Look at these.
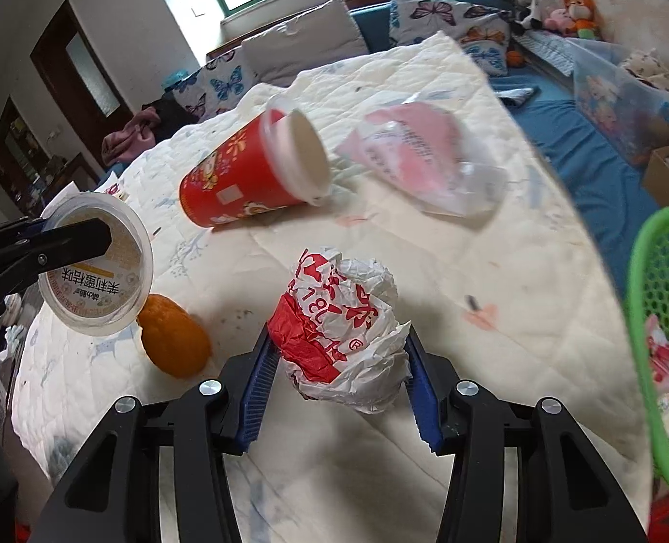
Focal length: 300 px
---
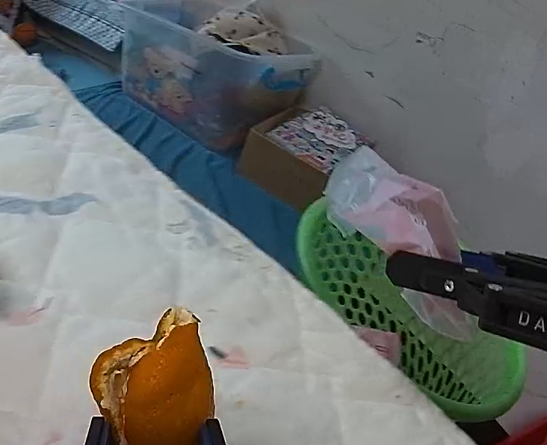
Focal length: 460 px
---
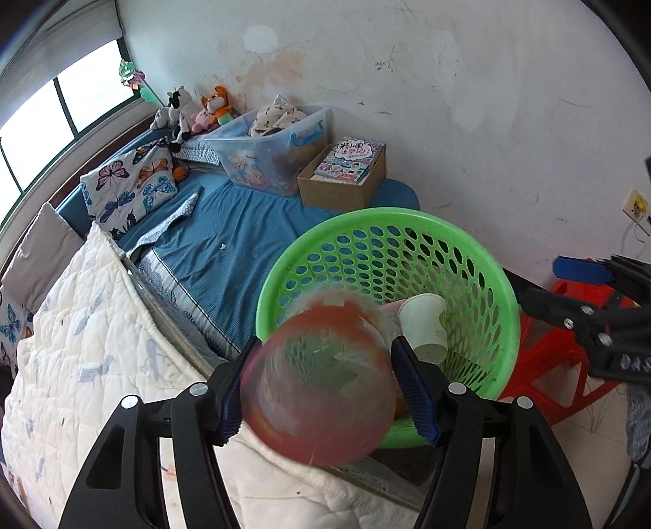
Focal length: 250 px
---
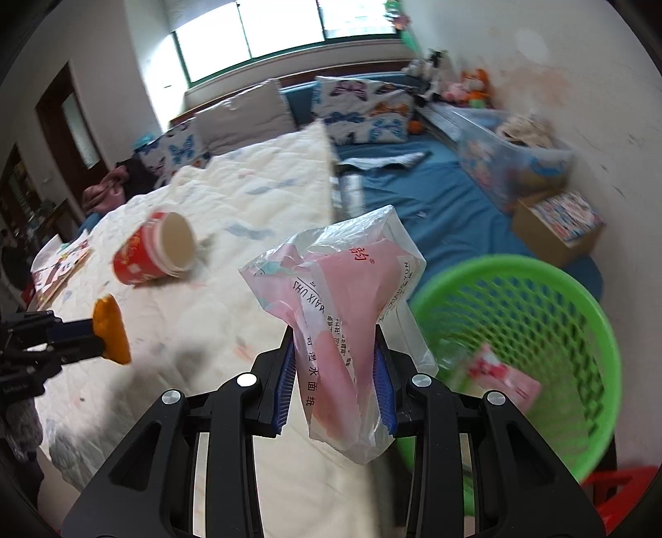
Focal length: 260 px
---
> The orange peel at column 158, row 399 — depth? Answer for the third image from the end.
10.7 centimetres
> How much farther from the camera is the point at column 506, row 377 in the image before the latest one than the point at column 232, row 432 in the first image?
9.8 centimetres
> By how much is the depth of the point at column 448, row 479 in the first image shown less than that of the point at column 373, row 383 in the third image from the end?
16.3 centimetres
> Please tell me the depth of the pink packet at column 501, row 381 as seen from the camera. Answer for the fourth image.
28.3 centimetres
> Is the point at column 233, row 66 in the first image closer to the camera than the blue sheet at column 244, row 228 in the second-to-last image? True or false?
false
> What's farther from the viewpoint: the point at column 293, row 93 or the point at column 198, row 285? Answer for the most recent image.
the point at column 293, row 93
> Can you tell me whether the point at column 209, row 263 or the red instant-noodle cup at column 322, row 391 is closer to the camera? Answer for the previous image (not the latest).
the red instant-noodle cup at column 322, row 391
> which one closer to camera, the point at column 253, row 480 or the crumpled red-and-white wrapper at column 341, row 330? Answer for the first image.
the crumpled red-and-white wrapper at column 341, row 330
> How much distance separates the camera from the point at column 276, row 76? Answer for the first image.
130.1 centimetres
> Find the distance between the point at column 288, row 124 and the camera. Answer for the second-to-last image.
72.2 centimetres
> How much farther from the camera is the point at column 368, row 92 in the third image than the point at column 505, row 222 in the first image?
47.7 centimetres
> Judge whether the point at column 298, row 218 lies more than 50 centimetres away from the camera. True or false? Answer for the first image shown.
false
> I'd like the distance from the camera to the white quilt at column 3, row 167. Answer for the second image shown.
29.3 centimetres
